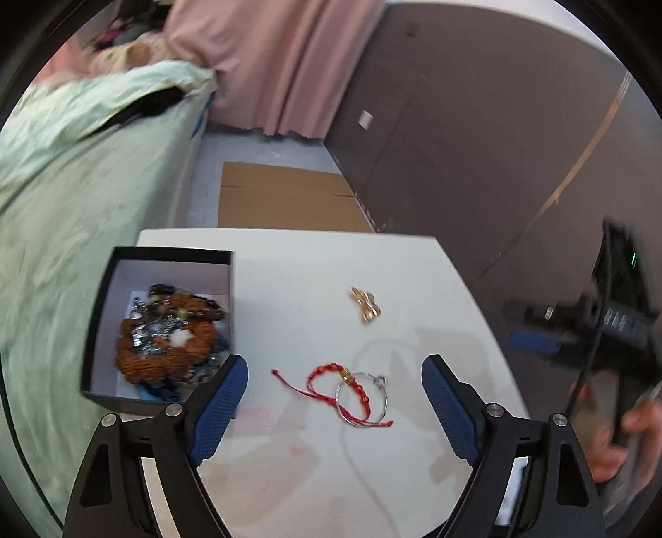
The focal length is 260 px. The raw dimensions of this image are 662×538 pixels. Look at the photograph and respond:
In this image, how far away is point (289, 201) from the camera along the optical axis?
106.3 centimetres

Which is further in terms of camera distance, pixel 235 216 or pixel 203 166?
pixel 203 166

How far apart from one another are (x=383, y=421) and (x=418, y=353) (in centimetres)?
8.8

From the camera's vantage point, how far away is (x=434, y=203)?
0.818 metres

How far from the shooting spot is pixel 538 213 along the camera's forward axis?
481 mm

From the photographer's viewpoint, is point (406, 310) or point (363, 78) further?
point (363, 78)

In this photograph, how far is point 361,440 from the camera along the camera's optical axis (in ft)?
0.607

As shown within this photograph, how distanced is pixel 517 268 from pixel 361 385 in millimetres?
599

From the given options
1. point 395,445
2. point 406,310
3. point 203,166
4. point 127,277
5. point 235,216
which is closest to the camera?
point 127,277

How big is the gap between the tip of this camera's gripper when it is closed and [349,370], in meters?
0.101

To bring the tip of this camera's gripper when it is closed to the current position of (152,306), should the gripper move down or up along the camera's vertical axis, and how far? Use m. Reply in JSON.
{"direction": "up", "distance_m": 0.021}

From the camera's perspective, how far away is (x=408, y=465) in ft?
0.589

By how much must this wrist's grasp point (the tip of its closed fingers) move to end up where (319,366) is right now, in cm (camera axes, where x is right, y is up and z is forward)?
(-1.2, -3.3, 8.2)

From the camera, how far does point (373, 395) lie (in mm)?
215

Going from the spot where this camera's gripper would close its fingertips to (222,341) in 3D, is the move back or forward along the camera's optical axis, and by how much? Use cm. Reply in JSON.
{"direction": "forward", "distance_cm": 4.4}

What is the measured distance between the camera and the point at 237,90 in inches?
40.80

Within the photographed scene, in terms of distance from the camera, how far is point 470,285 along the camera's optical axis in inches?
27.88

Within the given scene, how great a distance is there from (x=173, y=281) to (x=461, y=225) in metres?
0.787

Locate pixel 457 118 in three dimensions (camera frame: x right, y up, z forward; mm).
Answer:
(429, 581, 659)

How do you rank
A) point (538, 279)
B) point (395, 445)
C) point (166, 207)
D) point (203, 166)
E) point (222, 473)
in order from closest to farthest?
point (222, 473) < point (395, 445) < point (166, 207) < point (538, 279) < point (203, 166)

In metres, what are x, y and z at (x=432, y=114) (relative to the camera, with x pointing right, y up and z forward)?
(0.377, 0.657, 0.750)

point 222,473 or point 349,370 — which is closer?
point 222,473

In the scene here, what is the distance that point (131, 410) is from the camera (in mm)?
112

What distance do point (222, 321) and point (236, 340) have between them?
0.026m

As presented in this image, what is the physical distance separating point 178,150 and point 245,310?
459 mm

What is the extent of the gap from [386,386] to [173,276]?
212 millimetres

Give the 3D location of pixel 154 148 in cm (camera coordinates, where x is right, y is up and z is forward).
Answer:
(-33.1, 25.7, 33.2)
